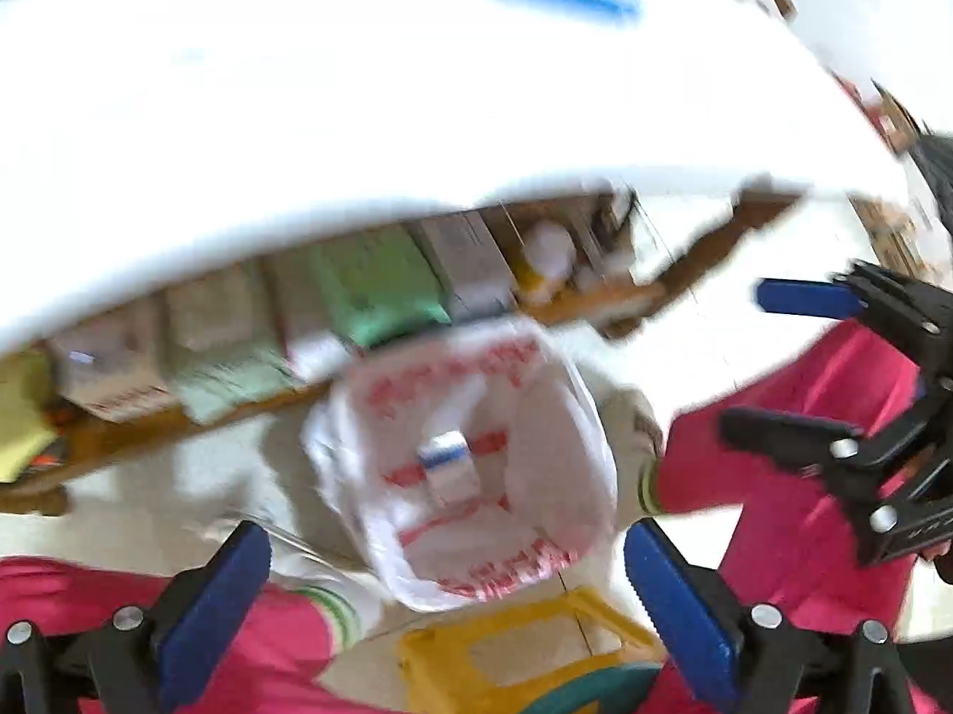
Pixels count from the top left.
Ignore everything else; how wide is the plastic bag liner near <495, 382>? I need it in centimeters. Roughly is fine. 25 cm
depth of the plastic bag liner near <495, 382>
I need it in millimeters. 482 mm
